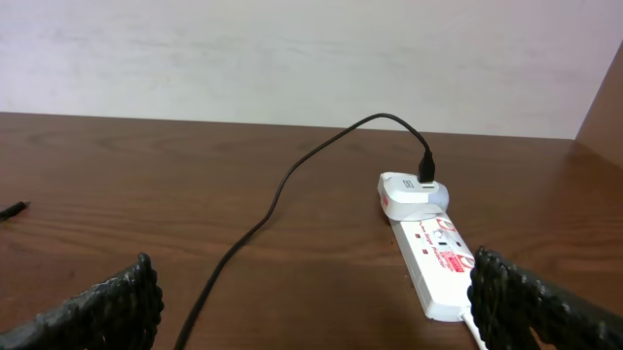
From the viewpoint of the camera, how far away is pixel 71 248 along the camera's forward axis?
32.3 centimetres

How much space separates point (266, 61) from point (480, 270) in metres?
0.54

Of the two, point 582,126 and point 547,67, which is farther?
point 582,126

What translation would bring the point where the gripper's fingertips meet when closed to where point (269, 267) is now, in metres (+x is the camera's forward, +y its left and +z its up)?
(0.218, 0.039, -0.059)

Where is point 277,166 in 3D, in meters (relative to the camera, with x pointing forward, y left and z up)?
(0.482, 0.047, 0.010)

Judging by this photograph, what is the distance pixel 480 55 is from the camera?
55.3cm

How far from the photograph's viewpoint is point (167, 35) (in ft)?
1.75

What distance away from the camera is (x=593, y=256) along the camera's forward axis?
347 mm

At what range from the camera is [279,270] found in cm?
31.0

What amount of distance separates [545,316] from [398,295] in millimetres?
242

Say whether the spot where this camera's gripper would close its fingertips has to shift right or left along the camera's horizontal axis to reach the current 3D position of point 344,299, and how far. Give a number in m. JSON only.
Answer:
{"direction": "right", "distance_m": 0.032}

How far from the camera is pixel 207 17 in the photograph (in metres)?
0.52

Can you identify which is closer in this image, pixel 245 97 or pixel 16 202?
pixel 16 202

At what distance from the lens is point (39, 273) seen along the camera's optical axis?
295mm

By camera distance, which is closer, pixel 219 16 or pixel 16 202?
pixel 16 202

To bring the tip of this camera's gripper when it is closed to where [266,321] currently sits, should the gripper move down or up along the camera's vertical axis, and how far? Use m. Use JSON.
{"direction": "down", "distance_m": 0.089}

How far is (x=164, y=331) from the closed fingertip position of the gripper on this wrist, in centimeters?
21.6

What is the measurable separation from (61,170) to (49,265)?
0.665 ft

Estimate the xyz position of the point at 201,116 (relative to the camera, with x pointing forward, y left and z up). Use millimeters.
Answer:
(610, 208, 111)

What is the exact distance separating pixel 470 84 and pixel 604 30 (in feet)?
0.73

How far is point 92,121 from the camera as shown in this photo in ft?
1.98

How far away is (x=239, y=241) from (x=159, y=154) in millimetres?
257

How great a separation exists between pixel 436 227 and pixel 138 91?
55.8 centimetres

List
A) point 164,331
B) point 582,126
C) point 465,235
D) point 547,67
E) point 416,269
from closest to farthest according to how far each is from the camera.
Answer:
point 164,331, point 416,269, point 465,235, point 547,67, point 582,126

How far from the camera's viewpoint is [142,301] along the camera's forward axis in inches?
3.40

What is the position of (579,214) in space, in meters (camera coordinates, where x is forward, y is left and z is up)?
(0.414, -0.359, -0.054)

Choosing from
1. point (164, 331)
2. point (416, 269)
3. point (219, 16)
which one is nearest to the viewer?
point (164, 331)
